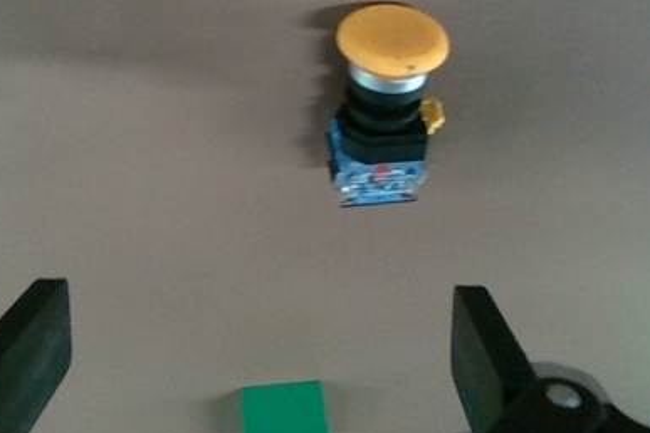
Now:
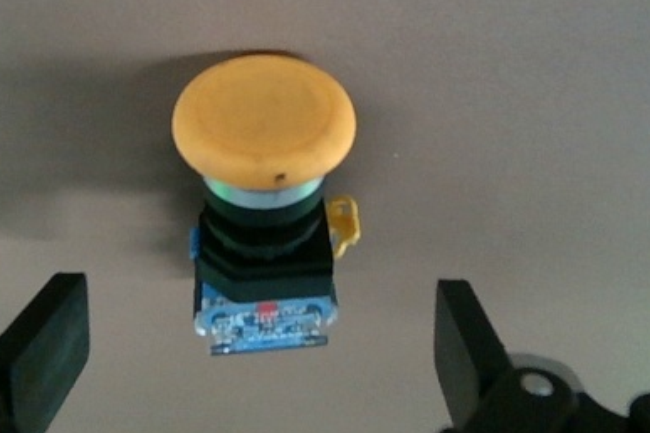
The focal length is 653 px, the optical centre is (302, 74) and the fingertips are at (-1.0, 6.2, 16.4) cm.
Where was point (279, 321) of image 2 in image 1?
[389, 180]
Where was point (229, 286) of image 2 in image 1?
[361, 150]
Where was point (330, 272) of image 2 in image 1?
[425, 144]
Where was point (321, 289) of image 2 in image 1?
[420, 155]
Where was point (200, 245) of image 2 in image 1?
[340, 124]
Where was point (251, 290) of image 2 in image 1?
[376, 154]
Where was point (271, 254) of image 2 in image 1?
[390, 128]
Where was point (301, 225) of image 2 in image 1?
[411, 108]
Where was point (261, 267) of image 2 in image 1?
[384, 136]
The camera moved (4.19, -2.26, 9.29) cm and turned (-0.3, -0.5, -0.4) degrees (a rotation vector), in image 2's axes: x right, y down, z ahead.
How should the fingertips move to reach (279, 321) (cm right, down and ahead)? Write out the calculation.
Match in image 1: (389, 180)
Lens distortion: small
With the camera's turn undone = (389, 180) rotated by (0.3, 0.5, 0.4) degrees = (394, 177)
Disparity in y = 177 - 321 = -144 px
Pixels from centre = 177 - 74 = 103 px
Depth = (focal length · move down - pixels from centre · move ahead) / disparity = (653 · (-2.26) - 103 · 9.29) / (-144) = (-1475.78 - 956.87) / (-144) = -2432.65 / (-144) = 16.9 cm
Right of the camera = (x - centre x) · depth / focal length = (279 - 302) · 16.9 / 653 = -0.6 cm
Down from the camera = (y - centre y) · depth / focal length = (321 - 74) · 16.9 / 653 = 6.4 cm
From the fingertips = (right, down, depth) - fingertips = (-0.6, 6.4, 16.9) - (-1.0, 6.2, 16.4) = (0.4, 0.2, 0.5) cm
Between the fingers? yes
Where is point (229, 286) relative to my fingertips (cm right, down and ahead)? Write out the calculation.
Match in image 1: (361, 150)
Lens distortion: small
With the camera's turn undone = (361, 150) rotated by (0.3, 0.5, 0.4) degrees = (366, 147)
Disparity in y = 147 - 286 = -139 px
Pixels from centre = 147 - 74 = 73 px
Depth = (focal length · move down - pixels from centre · move ahead) / disparity = (653 · (-2.26) - 73 · 9.29) / (-139) = (-1475.78 - 678.17) / (-139) = -2153.95 / (-139) = 15.5 cm
Right of the camera = (x - centre x) · depth / focal length = (229 - 302) · 15.5 / 653 = -1.7 cm
Down from the camera = (y - centre y) · depth / focal length = (286 - 74) · 15.5 / 653 = 5.0 cm
From the fingertips = (right, down, depth) - fingertips = (-1.7, 5.0, 15.5) - (-1.0, 6.2, 16.4) = (-0.7, -1.2, -0.9) cm
Between the fingers? maybe
